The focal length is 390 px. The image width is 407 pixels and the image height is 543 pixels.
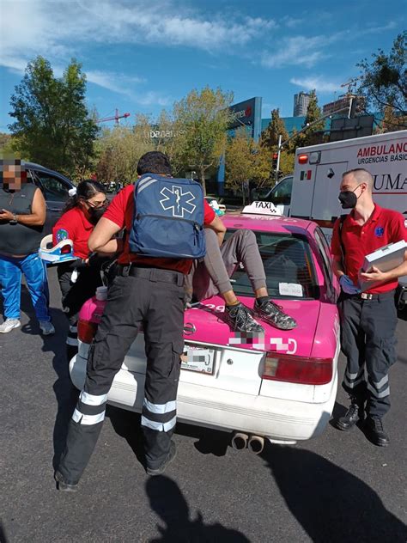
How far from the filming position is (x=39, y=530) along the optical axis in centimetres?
202

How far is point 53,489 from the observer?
231 cm

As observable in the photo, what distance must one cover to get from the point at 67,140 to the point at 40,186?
13.1 metres

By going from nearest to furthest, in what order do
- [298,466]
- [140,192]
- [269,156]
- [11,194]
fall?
[140,192], [298,466], [11,194], [269,156]

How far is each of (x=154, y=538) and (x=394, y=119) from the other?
24.6 metres

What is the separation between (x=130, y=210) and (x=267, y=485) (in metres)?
1.86

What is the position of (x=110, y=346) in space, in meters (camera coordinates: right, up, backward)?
(-0.52, -0.42, -2.21)

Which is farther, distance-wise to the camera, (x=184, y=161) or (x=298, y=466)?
(x=184, y=161)

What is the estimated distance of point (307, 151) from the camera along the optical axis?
8188 millimetres

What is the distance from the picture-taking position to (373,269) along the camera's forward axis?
8.09ft

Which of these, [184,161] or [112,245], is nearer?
[112,245]

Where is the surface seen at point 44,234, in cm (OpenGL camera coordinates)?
(-296, 69, -731)

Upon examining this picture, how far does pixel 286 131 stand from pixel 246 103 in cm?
779

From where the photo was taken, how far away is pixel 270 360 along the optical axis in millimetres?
2232

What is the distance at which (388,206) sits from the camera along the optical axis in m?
6.04

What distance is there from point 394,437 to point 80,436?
2.27 meters

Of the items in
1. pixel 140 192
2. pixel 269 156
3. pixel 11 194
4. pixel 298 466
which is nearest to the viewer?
pixel 140 192

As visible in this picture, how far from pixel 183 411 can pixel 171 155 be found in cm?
3768

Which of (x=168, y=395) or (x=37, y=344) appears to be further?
(x=37, y=344)

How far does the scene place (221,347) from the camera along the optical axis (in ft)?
7.59

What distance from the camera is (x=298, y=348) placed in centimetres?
220

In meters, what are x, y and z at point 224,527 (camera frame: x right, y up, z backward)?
(0.11, -1.37, -2.12)

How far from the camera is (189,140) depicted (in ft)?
118
